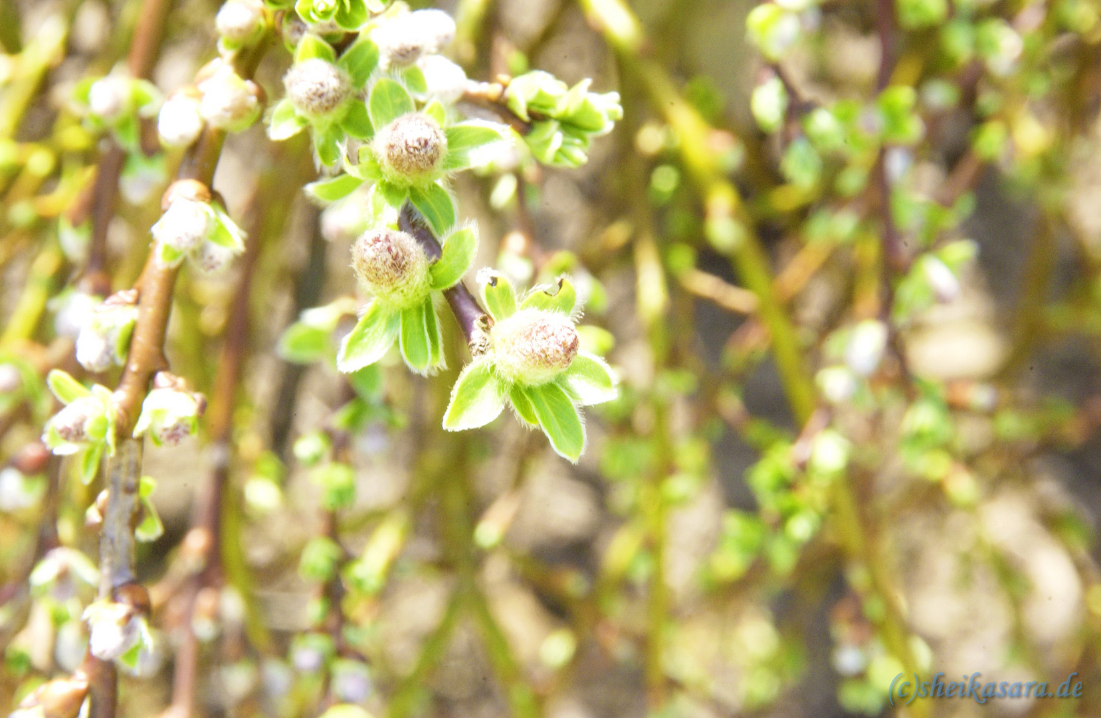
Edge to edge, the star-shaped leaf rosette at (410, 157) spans 2.1 cm.
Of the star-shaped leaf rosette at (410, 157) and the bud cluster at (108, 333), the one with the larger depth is the bud cluster.
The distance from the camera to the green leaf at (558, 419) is 12.8 cm.
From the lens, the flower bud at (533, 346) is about 12.0 cm away.
